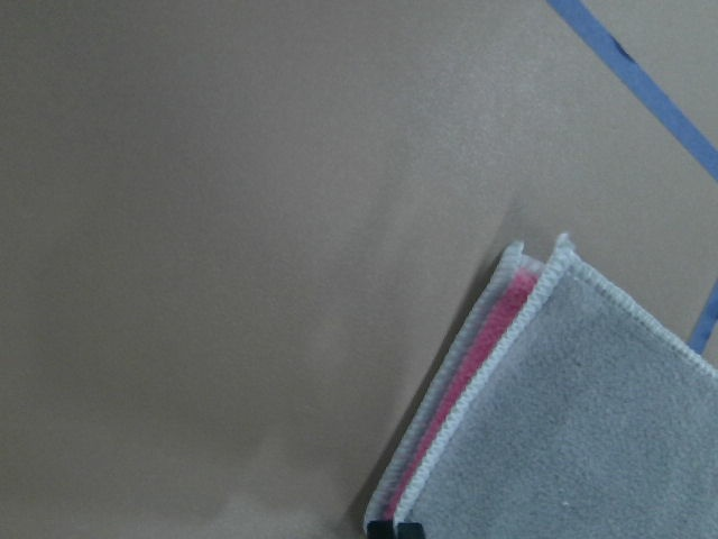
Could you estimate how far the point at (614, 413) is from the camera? Approx. 193 millimeters.
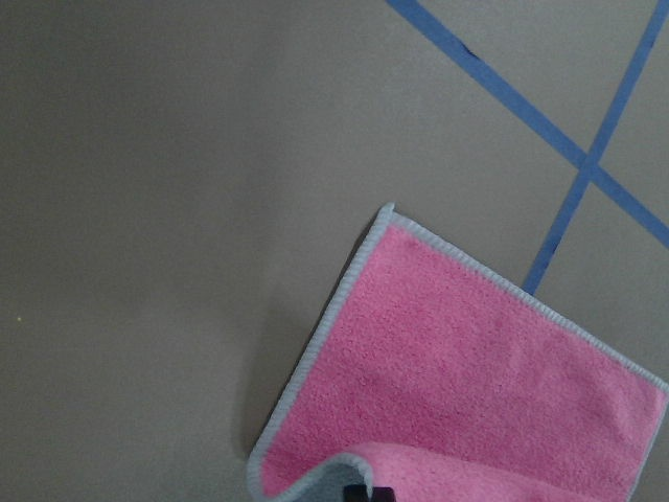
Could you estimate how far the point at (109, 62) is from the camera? Approx. 183 millimeters.
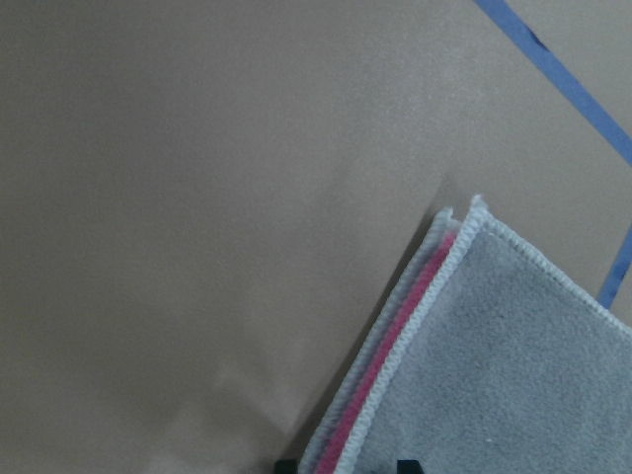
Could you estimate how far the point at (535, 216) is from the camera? Approx. 195 millimeters.
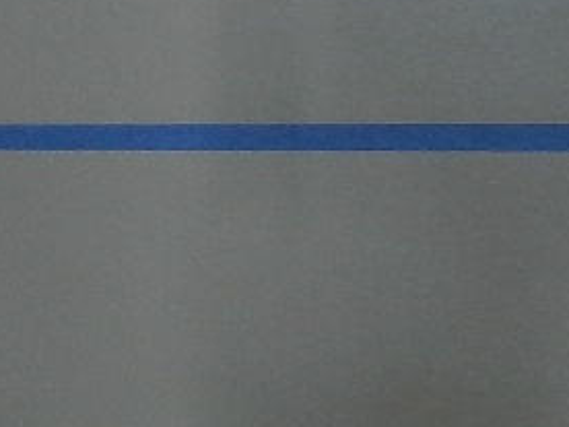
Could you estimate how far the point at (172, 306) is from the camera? Approx. 367 millimeters.
